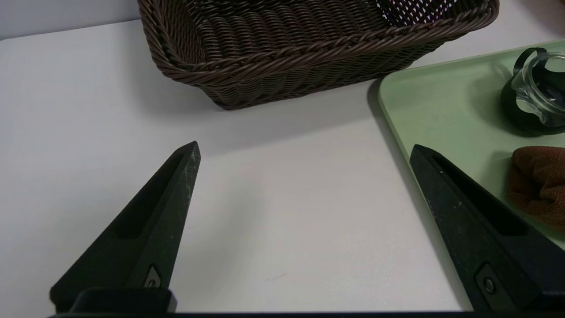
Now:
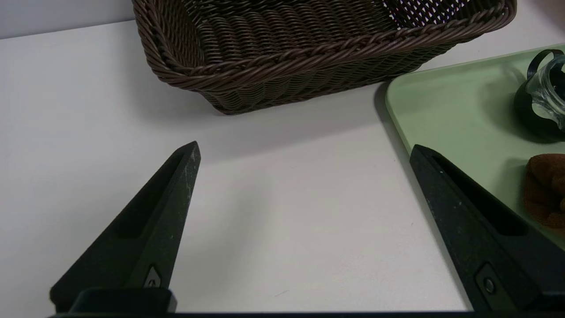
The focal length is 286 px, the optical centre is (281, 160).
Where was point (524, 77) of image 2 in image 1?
[511, 73]
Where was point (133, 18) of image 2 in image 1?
[138, 18]
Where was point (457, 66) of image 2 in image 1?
[447, 63]
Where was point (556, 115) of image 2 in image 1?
[539, 110]
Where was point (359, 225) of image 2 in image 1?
[352, 213]
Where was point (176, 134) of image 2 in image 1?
[178, 130]
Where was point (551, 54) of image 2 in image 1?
[535, 52]
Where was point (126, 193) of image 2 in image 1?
[130, 184]
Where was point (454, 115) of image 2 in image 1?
[443, 110]
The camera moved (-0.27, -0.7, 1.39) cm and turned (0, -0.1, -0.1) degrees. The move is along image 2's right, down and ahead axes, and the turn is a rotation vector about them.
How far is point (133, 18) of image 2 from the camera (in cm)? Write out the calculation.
Match in image 1: (138, 18)
Lens distortion: small
With the camera's turn undone = (138, 18) rotated by (0, 0.1, 0.1) degrees = (139, 18)
Parallax in x = 139 − 133 = 6 px, too small to triangulate
Depth ≈ 35.3 cm
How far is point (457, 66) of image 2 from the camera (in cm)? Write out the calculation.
Match in image 1: (447, 63)
Lens distortion: small
With the camera's turn undone = (447, 63) rotated by (0, 0.1, 0.1) degrees = (448, 63)
Parallax in x = 448 − 457 = -9 px, too small to triangulate
Depth ≈ 31.4 cm
